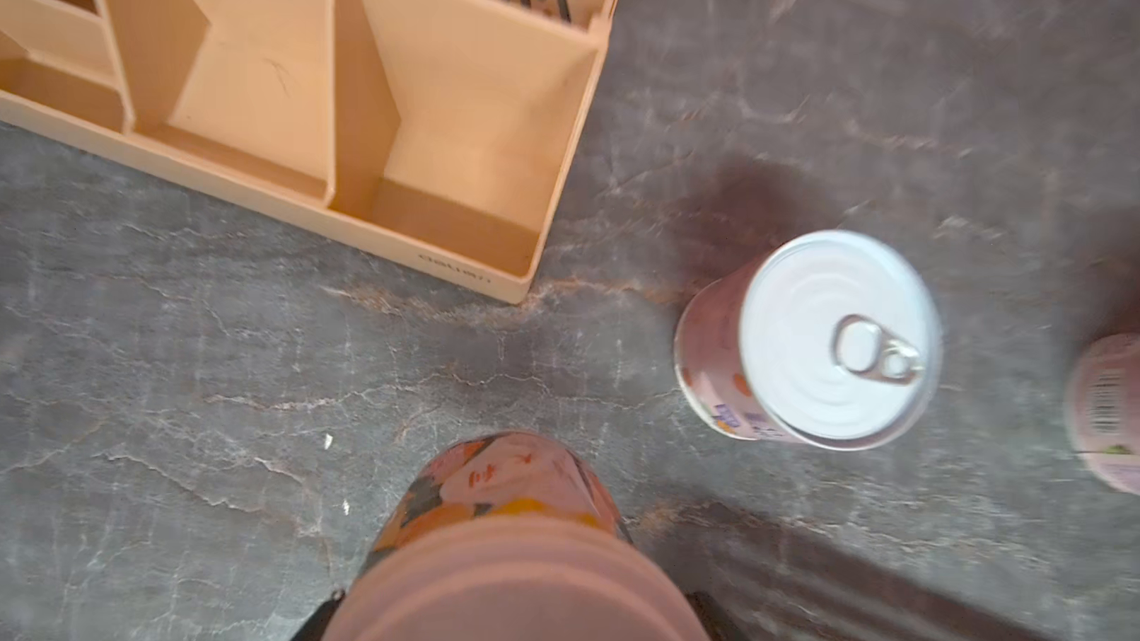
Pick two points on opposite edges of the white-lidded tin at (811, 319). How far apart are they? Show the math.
Real size ≈ 7.3 cm
Edges: (798, 440), (821, 230)
Size in pixels = √((821 - 798)² + (440 - 230)²) = 211 px
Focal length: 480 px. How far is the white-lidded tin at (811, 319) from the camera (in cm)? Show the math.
Depth = focal length × real size / size in pixels = 480 × 7.3 / 211 = 16.6 cm
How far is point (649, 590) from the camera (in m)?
0.07
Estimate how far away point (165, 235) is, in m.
0.23
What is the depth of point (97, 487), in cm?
21.2
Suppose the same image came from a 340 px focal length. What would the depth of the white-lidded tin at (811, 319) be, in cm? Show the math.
Depth = focal length × real size / size in pixels = 340 × 7.3 / 211 = 11.8 cm
